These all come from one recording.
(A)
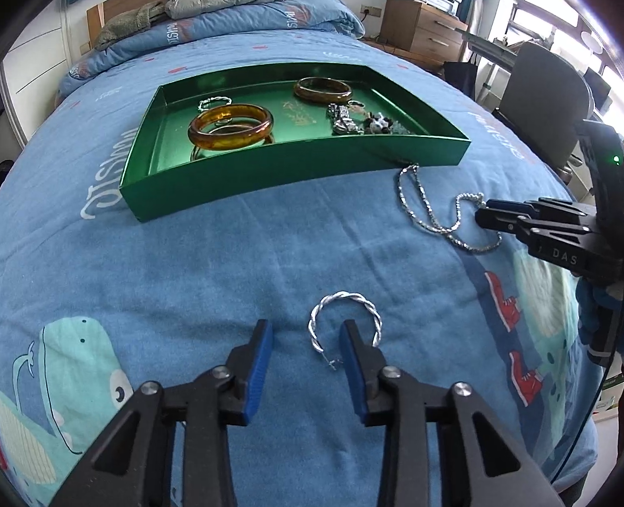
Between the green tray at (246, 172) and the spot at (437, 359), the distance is 6.4 inches.
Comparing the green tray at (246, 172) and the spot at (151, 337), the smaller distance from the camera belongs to the spot at (151, 337).
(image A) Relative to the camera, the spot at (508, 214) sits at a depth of 5.8 inches.
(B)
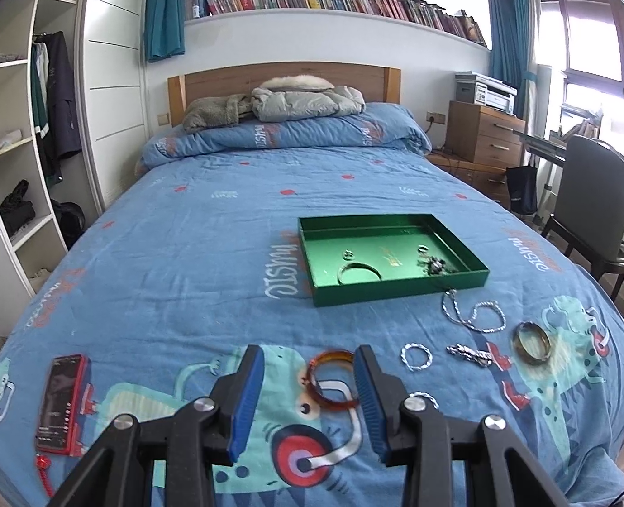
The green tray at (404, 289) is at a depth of 15.2 inches.
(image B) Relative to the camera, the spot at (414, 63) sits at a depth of 62.7 inches.
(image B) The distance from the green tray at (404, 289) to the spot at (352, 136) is 46.4 inches.
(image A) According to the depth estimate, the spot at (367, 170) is 7.2 inches from the camera.
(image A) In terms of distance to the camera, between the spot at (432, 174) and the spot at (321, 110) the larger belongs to the spot at (321, 110).
